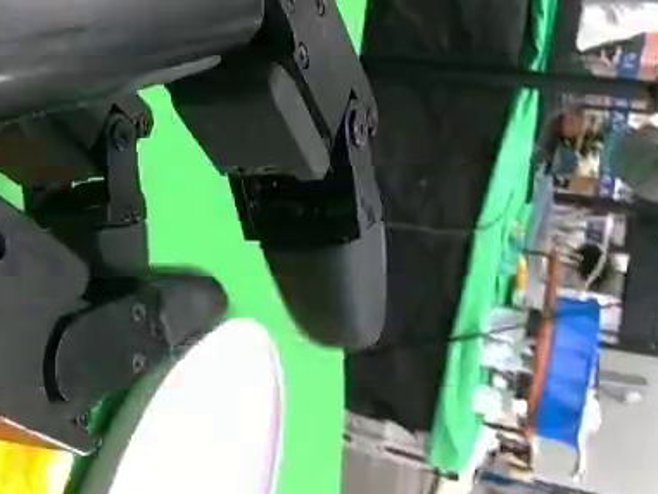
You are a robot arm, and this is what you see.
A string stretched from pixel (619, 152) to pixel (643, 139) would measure 0.06m.
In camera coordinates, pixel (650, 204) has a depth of 2.36m.
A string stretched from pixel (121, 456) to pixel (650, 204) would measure 2.41m.
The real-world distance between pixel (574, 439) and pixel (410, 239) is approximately 0.46m.
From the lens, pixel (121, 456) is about 0.26m away.
